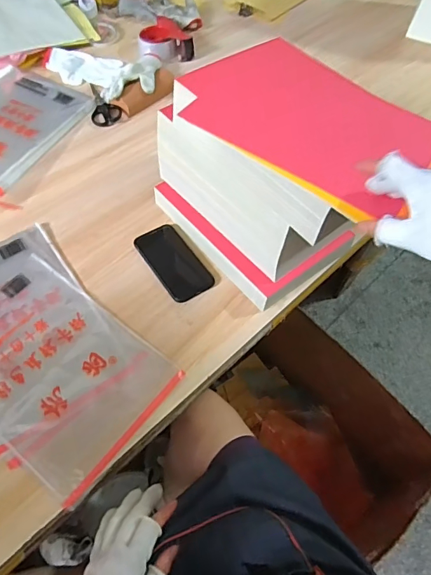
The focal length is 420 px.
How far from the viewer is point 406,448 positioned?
3.211 ft

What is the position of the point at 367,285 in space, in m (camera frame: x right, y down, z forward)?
(0.605, -0.006, 1.708)

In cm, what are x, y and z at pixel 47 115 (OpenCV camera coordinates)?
(-35.8, -36.6, 89.1)

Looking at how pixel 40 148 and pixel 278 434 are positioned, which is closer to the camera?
pixel 40 148

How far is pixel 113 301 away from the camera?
2.157 feet

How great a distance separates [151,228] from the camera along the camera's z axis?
745 mm

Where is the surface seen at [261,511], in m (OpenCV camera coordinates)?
(0.061, 0.296, 0.557)

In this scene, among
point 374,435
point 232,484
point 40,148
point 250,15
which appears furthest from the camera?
point 250,15

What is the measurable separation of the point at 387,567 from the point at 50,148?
1.394 metres

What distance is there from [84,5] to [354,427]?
1.341m

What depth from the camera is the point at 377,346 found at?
1.572 meters

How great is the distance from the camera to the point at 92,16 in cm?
112.3

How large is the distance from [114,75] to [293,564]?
39.71 inches

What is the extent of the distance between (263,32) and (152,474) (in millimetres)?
1169

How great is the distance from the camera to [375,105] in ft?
1.809

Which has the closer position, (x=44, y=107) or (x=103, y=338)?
(x=103, y=338)

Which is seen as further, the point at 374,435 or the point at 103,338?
the point at 374,435

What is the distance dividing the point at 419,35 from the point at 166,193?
3.122 ft

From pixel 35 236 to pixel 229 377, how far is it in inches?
31.36

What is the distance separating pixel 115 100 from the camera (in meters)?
0.904

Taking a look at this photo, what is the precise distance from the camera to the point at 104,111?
0.898m

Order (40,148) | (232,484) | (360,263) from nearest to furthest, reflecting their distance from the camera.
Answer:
(232,484)
(40,148)
(360,263)

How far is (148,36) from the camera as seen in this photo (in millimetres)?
1052
